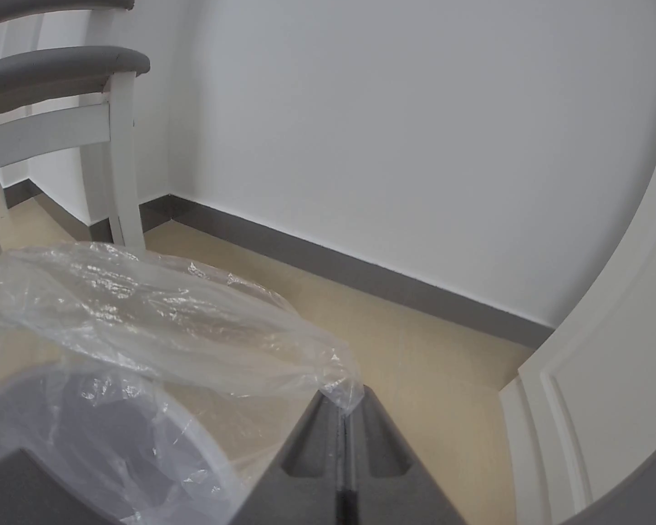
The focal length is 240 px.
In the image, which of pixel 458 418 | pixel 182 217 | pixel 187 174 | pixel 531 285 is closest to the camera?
pixel 458 418

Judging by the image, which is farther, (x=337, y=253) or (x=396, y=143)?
(x=337, y=253)

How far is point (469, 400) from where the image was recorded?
15.89 inches

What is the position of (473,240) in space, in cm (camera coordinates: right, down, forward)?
(33.9, -5.3, 49.1)

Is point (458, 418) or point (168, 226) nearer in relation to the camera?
point (458, 418)

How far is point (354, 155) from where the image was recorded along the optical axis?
1.594 feet

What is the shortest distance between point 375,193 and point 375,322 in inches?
11.95

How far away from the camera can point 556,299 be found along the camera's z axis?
18.81 inches

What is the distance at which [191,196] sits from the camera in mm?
662

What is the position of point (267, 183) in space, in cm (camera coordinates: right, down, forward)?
(-15.3, -19.8, 57.4)

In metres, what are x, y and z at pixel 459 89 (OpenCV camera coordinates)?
(0.254, -0.343, 0.358)

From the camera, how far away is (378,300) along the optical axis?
0.627m

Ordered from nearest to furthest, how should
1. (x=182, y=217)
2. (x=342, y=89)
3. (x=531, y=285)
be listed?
(x=342, y=89) → (x=531, y=285) → (x=182, y=217)

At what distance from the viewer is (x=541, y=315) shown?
0.513 metres

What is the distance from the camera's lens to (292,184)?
55.7cm

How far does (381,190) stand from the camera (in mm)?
505

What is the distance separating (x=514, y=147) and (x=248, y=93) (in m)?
0.606

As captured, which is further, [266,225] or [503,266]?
[266,225]

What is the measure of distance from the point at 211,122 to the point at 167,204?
31.8cm

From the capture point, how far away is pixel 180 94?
513 millimetres

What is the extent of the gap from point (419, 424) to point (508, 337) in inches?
17.54

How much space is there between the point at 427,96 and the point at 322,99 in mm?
217

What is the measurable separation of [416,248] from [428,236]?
0.138 ft
